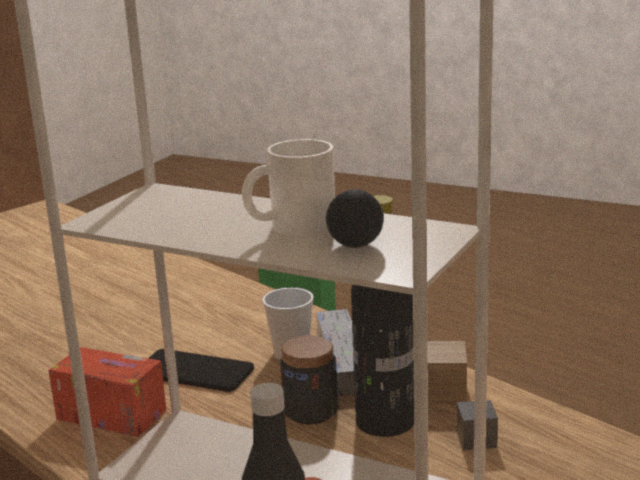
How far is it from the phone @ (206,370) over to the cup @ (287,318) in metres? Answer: about 0.14 m
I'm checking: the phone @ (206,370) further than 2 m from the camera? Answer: nope
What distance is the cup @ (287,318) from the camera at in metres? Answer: about 1.39 m
